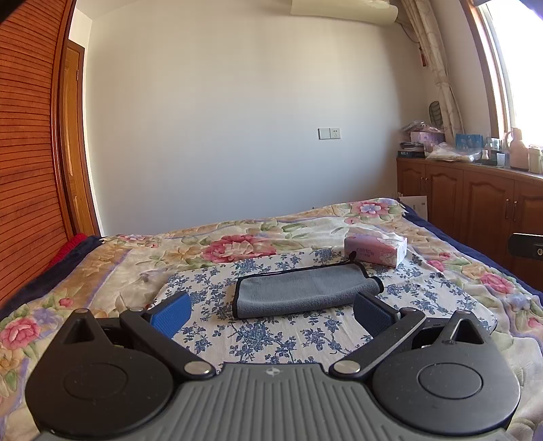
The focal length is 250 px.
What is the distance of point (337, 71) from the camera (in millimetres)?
1662

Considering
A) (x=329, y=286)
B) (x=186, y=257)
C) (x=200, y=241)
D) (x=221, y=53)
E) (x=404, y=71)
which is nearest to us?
(x=329, y=286)

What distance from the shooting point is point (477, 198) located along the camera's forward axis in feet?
3.572

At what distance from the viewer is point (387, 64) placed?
165.0 centimetres

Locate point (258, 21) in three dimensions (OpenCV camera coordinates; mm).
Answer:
(-123, -1690, 1466)

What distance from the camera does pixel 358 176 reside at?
1940mm

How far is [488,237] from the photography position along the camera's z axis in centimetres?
104.4

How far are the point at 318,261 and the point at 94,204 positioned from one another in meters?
1.943

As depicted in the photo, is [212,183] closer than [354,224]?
No

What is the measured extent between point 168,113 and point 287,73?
0.947 meters

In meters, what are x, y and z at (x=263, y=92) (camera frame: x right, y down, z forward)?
(-0.080, -1.061, 1.672)

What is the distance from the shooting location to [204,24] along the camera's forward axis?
1422 mm

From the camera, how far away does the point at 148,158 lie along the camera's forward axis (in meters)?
1.720

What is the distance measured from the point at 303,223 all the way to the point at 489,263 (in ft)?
2.533

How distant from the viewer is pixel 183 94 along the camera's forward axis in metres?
1.601

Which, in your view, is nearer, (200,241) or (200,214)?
(200,241)

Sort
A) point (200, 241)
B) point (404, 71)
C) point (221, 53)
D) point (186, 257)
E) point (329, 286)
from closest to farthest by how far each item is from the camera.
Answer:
point (329, 286) < point (186, 257) < point (200, 241) < point (221, 53) < point (404, 71)

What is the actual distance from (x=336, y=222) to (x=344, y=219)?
0.161ft

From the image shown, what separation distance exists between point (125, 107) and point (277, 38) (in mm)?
1313

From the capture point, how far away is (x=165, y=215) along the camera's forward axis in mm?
1872

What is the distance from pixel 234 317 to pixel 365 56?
2188 mm

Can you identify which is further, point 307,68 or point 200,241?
point 307,68

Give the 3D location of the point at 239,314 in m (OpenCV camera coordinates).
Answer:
(-0.065, 0.150, 0.457)
